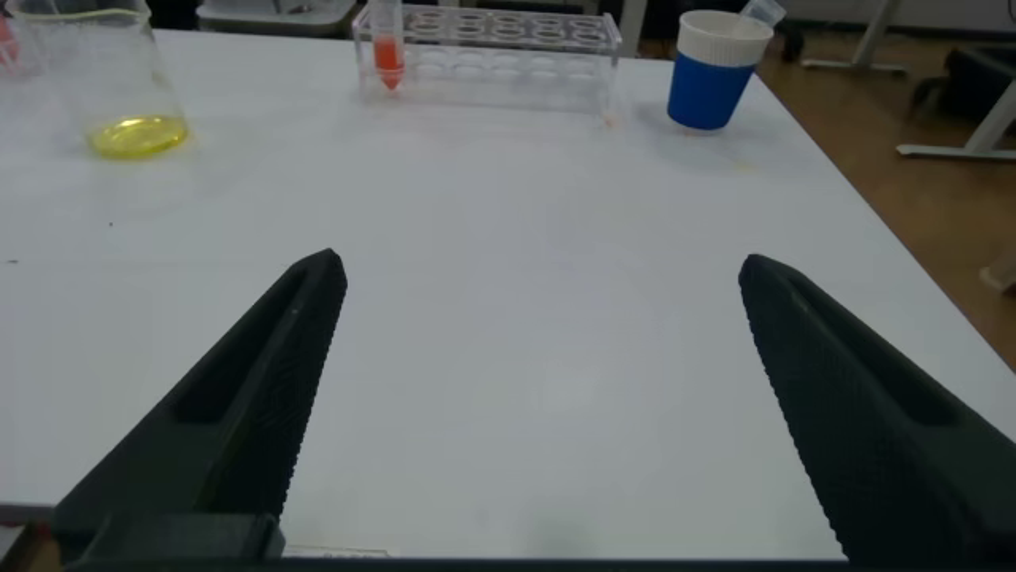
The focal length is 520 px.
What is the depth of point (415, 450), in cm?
24.7
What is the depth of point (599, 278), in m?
0.34
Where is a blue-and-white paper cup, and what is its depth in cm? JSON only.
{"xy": [724, 38], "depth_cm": 42.1}
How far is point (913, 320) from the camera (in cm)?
32.5
